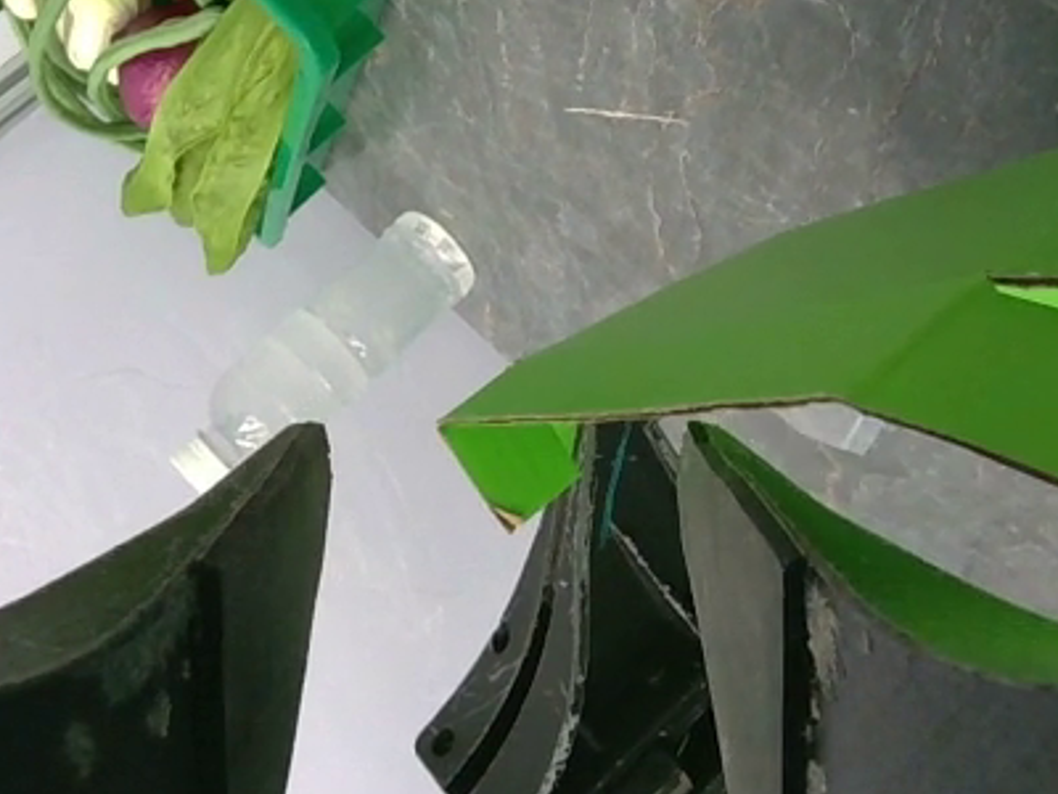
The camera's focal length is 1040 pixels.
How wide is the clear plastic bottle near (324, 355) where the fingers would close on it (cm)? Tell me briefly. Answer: Around 6.1 centimetres, I'd say.
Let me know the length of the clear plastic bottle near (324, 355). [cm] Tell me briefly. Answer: About 20.7 centimetres, I think.
